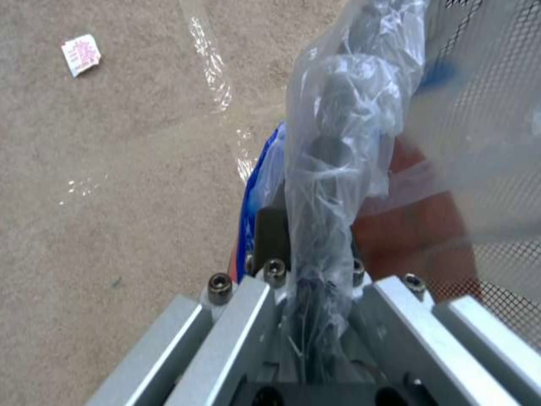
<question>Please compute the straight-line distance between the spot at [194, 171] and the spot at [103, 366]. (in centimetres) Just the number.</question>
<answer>23.3</answer>
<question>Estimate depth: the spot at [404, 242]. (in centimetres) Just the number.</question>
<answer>21.6</answer>
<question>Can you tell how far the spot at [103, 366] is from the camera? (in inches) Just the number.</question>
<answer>13.6</answer>
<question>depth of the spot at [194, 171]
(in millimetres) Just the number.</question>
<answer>440</answer>
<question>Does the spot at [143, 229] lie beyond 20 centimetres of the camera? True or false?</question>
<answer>true</answer>
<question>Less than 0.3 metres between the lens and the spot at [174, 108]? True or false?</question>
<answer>false</answer>
